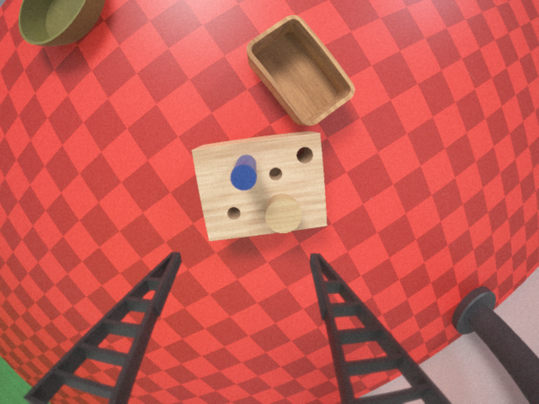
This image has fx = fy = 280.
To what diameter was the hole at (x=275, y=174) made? 1.1 cm.
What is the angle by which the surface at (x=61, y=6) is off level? 0 degrees.
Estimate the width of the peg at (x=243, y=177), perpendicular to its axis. 1.7 cm.
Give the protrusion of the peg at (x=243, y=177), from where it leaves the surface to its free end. 5.3 cm.
